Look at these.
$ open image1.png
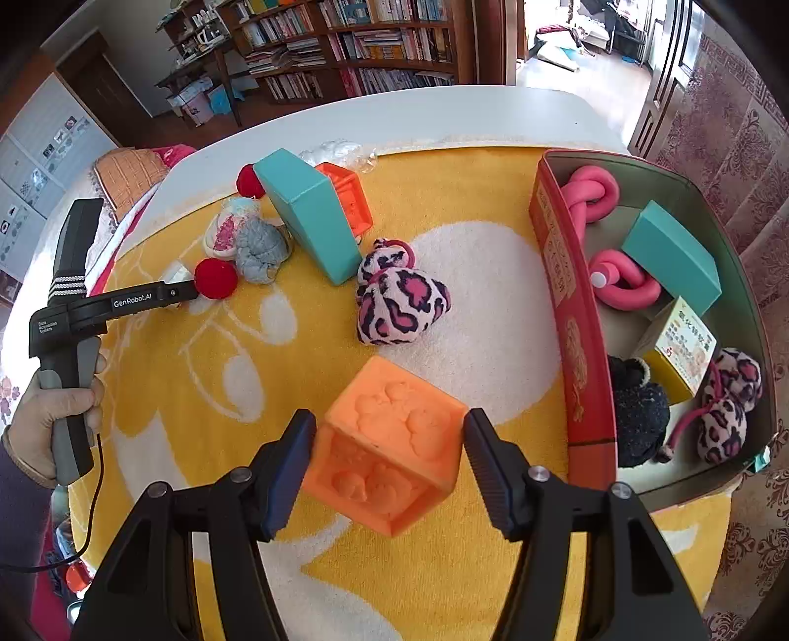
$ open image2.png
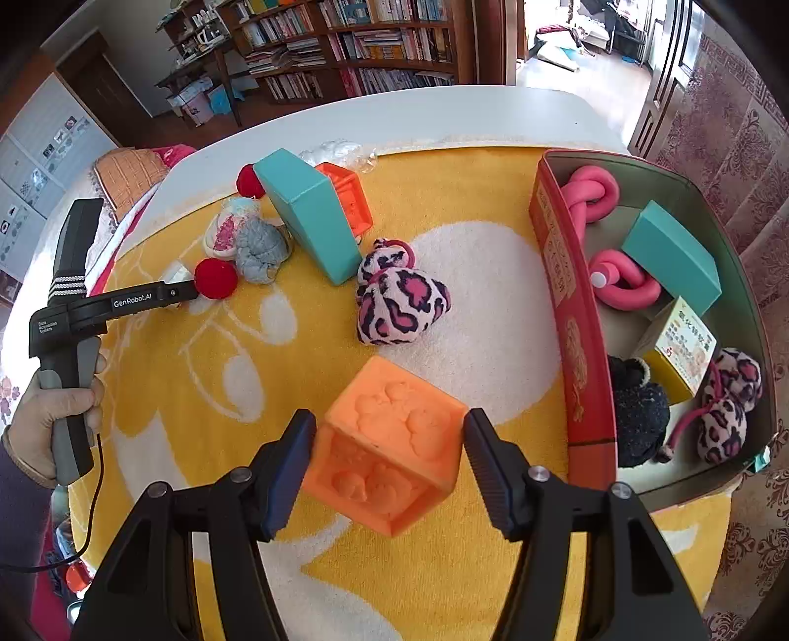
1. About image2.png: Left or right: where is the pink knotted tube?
right
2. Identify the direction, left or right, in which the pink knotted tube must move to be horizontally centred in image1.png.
left
